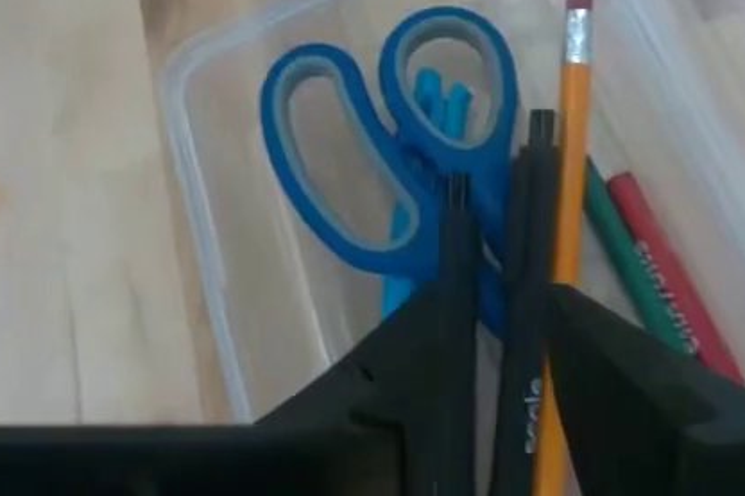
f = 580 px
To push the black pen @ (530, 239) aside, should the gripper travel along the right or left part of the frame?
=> right
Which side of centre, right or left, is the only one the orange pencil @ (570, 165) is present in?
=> right
